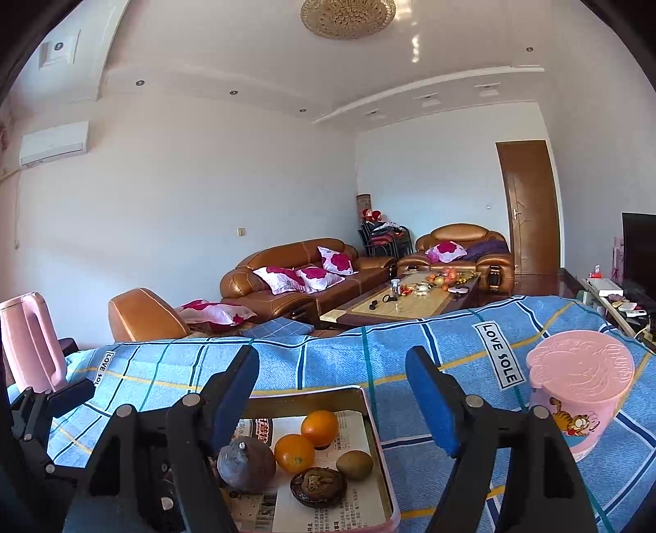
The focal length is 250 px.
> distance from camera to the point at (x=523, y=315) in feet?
Approximately 0.9 feet.
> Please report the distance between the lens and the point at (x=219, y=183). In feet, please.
Approximately 7.9 feet.
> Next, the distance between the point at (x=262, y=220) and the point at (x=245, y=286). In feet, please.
Approximately 3.2 feet.
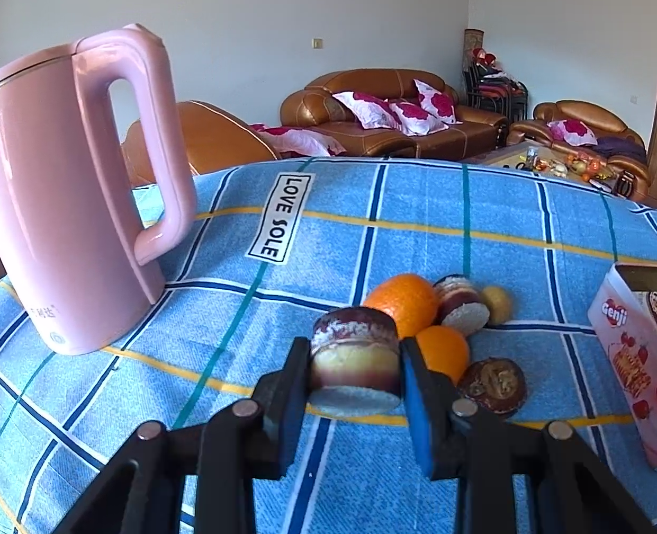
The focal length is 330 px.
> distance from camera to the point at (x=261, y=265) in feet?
Approximately 0.8 feet.
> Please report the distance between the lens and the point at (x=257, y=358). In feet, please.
Approximately 0.6 feet.
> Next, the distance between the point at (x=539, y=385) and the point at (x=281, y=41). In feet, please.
Approximately 8.4 feet.
